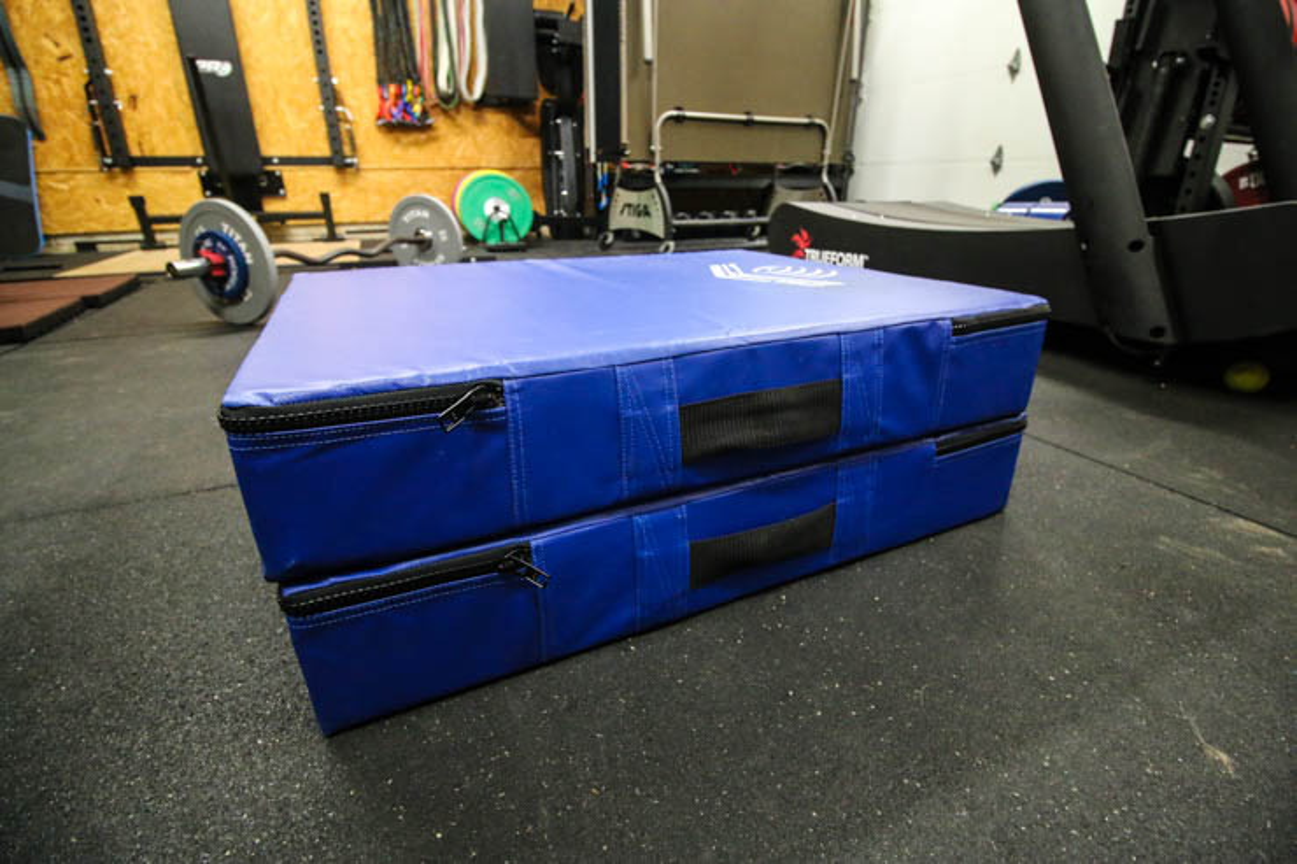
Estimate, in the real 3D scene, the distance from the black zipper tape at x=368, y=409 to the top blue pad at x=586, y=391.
approx 18.3 centimeters

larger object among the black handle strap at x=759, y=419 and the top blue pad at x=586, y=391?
Going with the top blue pad.

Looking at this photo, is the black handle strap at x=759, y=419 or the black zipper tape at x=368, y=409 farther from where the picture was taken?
The black handle strap is further.

